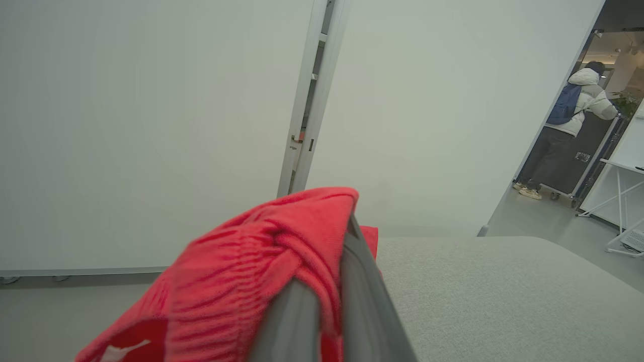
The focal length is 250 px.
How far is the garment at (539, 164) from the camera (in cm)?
283.5
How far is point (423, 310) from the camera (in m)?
0.365
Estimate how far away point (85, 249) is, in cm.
59.9
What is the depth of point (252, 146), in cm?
64.3
